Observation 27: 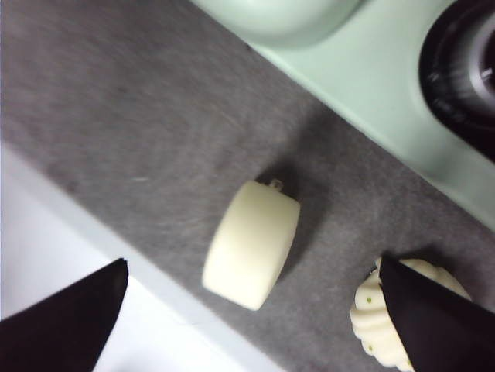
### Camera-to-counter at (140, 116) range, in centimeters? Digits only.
20.4

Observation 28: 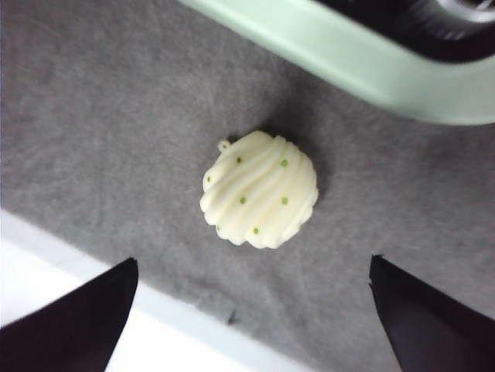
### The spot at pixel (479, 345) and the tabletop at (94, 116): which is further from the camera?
tabletop at (94, 116)

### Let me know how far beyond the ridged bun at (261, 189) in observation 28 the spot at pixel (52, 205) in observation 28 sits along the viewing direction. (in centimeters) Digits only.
4.4

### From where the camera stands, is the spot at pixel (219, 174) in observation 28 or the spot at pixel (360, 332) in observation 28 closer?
spot at pixel (219, 174) in observation 28

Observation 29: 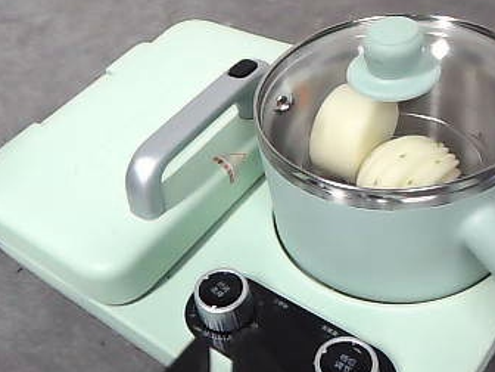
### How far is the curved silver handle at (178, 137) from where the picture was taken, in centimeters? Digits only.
41.2

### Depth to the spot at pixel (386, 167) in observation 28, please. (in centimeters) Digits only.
17.5

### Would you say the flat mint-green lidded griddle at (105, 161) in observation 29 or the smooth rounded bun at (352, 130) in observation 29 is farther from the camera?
flat mint-green lidded griddle

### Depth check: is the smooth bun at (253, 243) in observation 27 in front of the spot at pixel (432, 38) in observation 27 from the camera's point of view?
no

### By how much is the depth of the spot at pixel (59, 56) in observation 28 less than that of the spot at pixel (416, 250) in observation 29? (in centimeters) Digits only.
17.1

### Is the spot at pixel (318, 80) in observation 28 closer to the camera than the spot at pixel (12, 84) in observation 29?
yes

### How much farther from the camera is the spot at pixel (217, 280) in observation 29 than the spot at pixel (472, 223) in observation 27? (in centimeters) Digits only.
21.6

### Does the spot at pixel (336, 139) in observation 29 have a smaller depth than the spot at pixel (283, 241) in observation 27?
no

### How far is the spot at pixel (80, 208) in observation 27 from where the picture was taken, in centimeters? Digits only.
22.7

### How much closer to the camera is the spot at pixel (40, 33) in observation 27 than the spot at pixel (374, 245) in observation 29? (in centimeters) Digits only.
14.7

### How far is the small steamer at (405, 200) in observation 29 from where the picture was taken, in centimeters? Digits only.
32.9

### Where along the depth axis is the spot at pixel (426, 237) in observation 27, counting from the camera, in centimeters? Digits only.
18.2

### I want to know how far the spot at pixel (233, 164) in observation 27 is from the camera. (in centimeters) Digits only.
19.7

